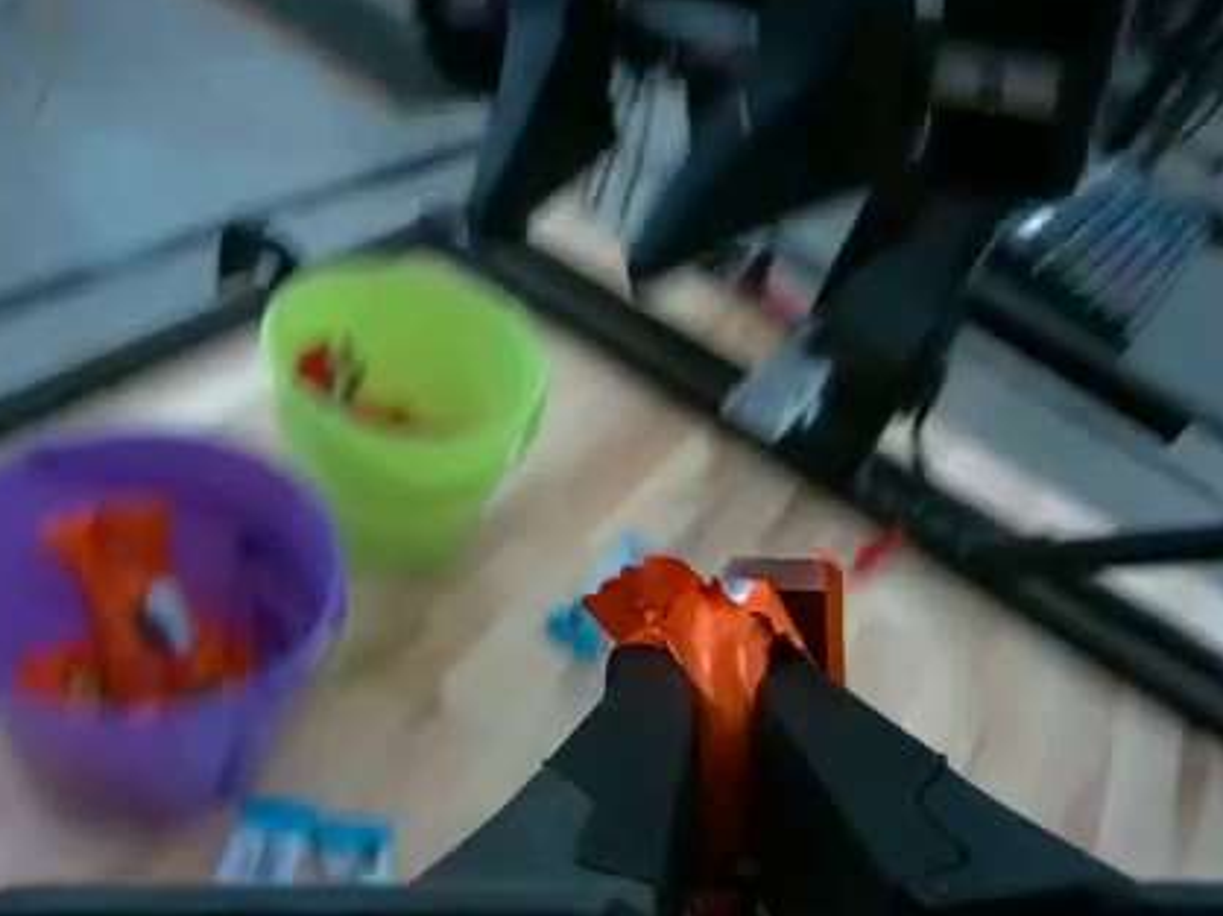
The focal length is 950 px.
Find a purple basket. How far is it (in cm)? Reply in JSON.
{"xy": [147, 765], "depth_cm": 34.7}
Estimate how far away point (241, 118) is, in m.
2.493
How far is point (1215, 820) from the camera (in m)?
0.597
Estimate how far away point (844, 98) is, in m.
0.212
